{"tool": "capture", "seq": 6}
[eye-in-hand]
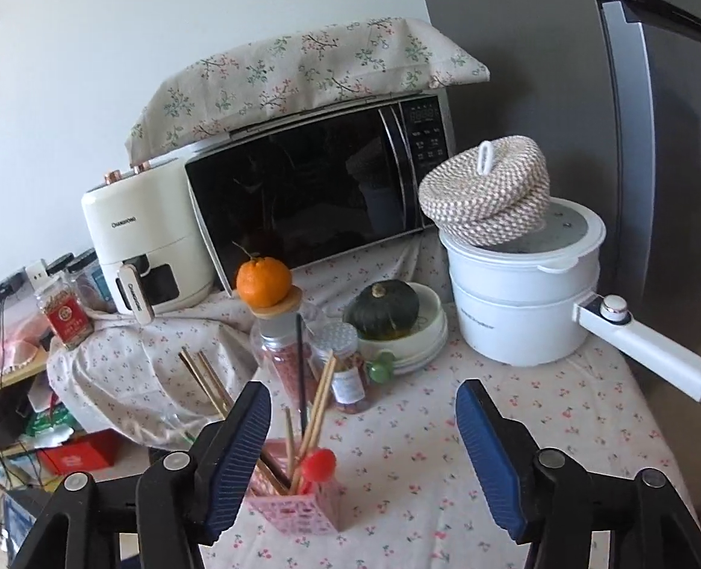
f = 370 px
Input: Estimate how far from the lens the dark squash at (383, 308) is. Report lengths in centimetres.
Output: About 51.8 cm
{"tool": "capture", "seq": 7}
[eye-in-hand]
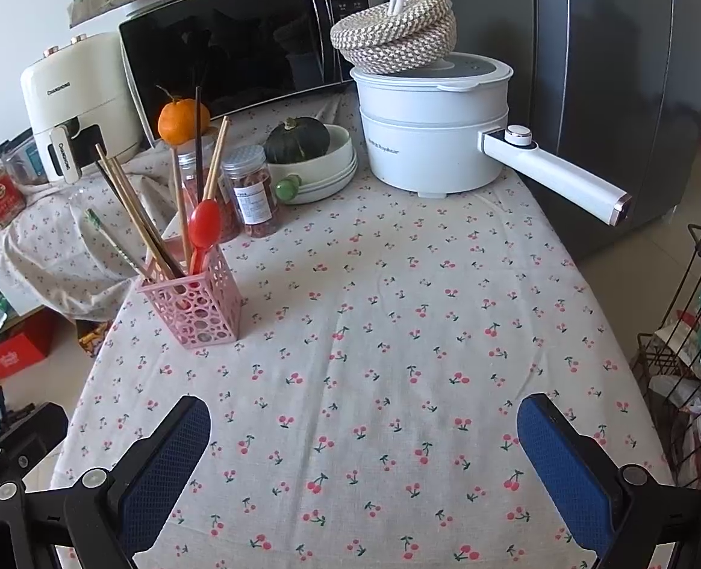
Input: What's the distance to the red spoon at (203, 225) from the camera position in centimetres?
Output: About 26.8 cm
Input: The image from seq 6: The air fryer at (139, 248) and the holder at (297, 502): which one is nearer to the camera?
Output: The holder
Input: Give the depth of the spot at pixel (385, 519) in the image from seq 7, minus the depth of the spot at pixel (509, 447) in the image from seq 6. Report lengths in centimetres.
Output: 15.1 cm
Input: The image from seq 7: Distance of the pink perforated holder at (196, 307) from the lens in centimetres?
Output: About 33.6 cm
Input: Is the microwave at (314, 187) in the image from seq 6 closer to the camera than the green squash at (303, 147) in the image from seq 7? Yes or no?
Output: No
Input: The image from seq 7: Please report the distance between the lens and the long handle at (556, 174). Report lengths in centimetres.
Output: About 35.8 cm
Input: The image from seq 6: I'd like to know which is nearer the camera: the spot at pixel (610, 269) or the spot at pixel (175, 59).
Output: The spot at pixel (610, 269)
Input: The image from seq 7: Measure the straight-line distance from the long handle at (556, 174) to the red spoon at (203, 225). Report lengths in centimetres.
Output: About 36.3 cm
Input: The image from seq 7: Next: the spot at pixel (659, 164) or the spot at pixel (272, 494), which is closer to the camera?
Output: The spot at pixel (272, 494)
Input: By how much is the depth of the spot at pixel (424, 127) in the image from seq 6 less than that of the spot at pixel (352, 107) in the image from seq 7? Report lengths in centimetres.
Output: 12.5 cm
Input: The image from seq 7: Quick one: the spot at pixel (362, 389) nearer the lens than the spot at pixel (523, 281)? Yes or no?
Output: Yes
